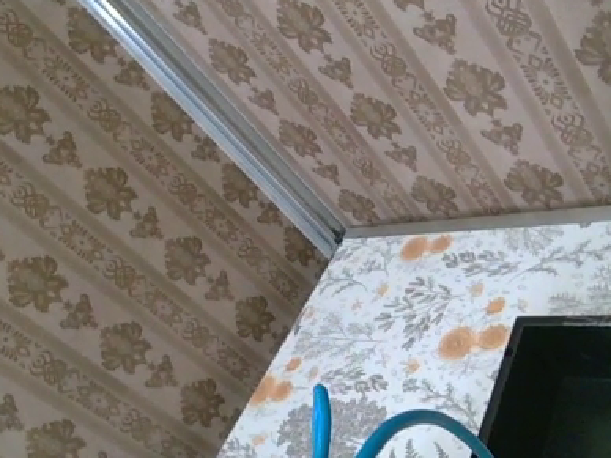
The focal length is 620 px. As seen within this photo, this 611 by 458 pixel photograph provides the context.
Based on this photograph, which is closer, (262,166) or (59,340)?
(59,340)

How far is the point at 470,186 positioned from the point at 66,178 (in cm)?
48.1

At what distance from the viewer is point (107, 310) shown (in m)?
0.756

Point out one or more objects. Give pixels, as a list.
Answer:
- blue cable (425, 417)

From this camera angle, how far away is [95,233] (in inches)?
29.67

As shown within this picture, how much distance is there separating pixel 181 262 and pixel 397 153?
31.6 centimetres

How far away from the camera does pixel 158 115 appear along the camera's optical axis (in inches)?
32.10

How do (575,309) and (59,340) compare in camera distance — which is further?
(59,340)

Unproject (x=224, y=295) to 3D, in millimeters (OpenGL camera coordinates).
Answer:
(-114, -93, -861)

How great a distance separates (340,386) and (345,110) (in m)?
0.325

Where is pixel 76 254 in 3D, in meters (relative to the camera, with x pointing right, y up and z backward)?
(-0.275, -0.031, -0.738)

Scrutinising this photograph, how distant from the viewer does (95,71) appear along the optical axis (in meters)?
0.768

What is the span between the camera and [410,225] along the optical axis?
82.9 centimetres

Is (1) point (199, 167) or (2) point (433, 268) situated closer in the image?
(2) point (433, 268)

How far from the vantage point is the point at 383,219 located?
0.894 metres

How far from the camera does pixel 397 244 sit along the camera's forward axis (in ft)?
2.649

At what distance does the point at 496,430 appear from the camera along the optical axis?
438 mm

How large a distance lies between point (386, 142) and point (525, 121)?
18.1cm
